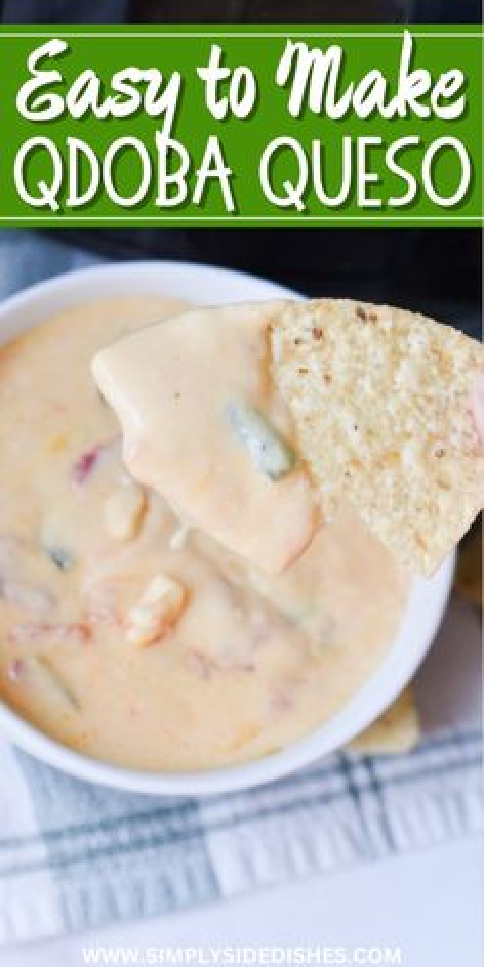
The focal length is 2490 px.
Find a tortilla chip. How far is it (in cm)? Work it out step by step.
Location: (392, 730)
Edges: (364, 752), (415, 709)
Size in the image = sqrt((415 - 364)^2 + (752 - 709)^2) = 67 px
Physical size ≈ 1.7 cm
Depth = focal length * physical size / size in the image = 2490 * 1.7 / 67 = 63.2 cm
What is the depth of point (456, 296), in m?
0.644
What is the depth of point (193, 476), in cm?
52.2
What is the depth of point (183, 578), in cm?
58.8
